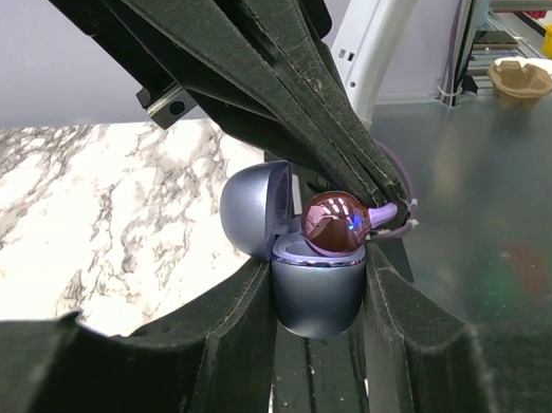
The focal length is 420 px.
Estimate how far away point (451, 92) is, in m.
0.73
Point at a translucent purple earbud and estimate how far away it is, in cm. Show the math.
Position in the image: (337, 223)
Edges: (340, 254), (353, 198)
Size in pixels = sqrt((353 - 340)^2 + (254 - 198)^2) = 57 px
Physical size ≈ 1.6 cm
Distance = focal length * physical size / size in pixels = 420 * 1.6 / 57 = 11.8 cm
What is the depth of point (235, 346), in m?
0.08
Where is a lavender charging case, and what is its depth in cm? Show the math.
Position in the image: (318, 289)
Edges: (249, 168), (348, 326)
Size in pixels = sqrt((348 - 249)^2 + (326 - 168)^2) = 186 px
Physical size ≈ 5.3 cm
Distance = focal length * physical size / size in pixels = 420 * 5.3 / 186 = 12.0 cm
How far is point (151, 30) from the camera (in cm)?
11.7
